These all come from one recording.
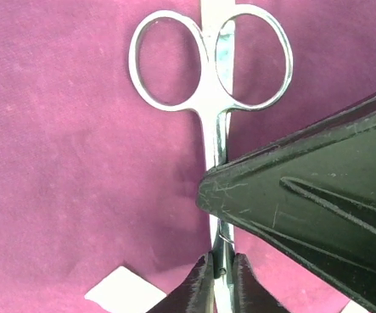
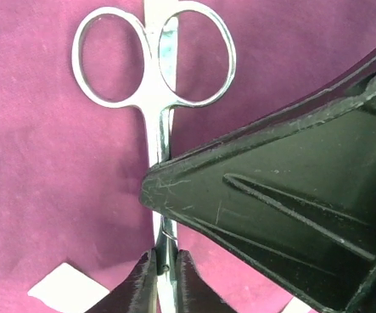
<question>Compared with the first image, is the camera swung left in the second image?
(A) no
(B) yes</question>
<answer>A</answer>
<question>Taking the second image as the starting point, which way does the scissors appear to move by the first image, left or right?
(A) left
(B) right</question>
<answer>B</answer>
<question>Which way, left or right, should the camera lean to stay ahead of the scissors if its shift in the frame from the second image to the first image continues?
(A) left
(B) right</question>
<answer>B</answer>
